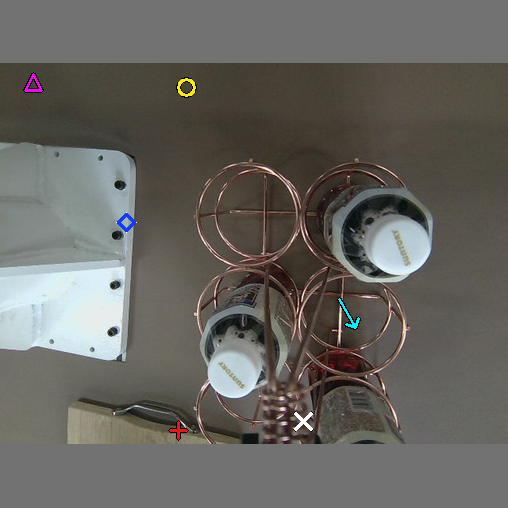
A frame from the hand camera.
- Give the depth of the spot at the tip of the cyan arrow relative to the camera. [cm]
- approximately 41.0 cm
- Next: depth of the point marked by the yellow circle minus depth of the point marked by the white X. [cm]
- approximately 21.2 cm
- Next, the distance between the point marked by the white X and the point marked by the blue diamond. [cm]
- approximately 32.3 cm
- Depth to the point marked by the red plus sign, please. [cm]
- approximately 45.6 cm
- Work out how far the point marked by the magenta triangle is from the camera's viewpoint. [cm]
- approximately 45.6 cm
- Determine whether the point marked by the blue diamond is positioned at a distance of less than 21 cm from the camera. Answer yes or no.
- no
